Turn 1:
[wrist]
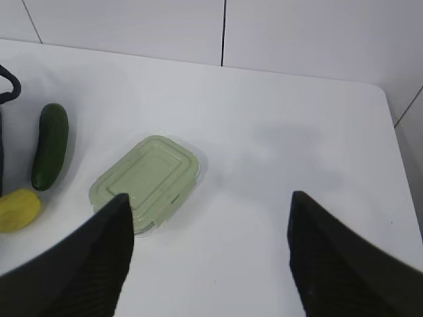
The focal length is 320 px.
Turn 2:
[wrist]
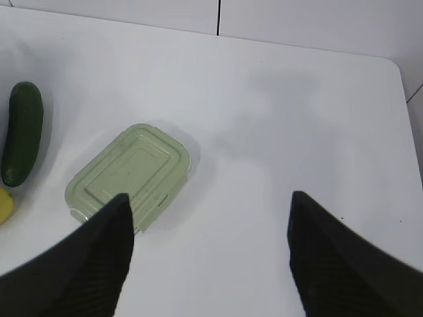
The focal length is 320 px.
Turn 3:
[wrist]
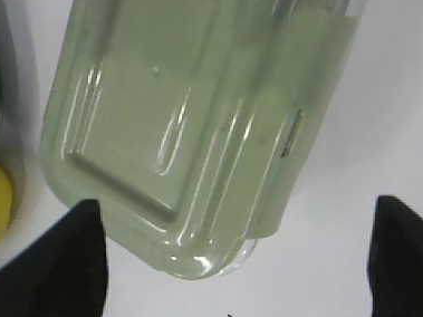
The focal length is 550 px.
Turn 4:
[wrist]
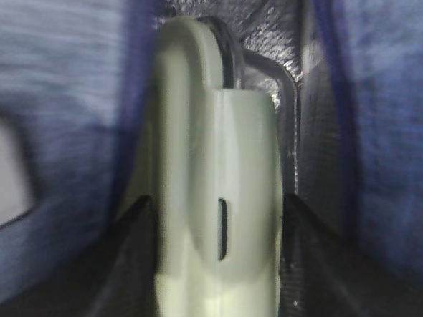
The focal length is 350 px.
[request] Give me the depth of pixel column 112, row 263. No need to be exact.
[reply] From the viewpoint of this photo, pixel column 112, row 263 is 8 cm away.
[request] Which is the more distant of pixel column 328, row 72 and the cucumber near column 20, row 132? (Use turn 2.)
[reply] Between pixel column 328, row 72 and the cucumber near column 20, row 132, the greater distance from the camera belongs to pixel column 328, row 72.
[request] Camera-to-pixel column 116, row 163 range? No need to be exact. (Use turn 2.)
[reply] The camera sees pixel column 116, row 163 at a depth of 39 cm.
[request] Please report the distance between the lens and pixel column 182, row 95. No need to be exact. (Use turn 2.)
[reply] In camera coordinates, pixel column 182, row 95 has a depth of 52 cm.
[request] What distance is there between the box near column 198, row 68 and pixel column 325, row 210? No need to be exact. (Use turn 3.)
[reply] Pixel column 325, row 210 lies at a distance from the box near column 198, row 68 of about 9 cm.
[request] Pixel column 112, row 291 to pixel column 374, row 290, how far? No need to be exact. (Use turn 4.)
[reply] The segment joining pixel column 112, row 291 and pixel column 374, row 290 has a length of 5 cm.
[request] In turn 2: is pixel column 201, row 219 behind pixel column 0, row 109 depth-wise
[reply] No
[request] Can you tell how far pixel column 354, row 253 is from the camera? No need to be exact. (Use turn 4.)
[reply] From the lens, pixel column 354, row 253 is about 8 cm away.
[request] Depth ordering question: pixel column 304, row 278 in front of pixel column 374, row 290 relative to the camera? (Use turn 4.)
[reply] No
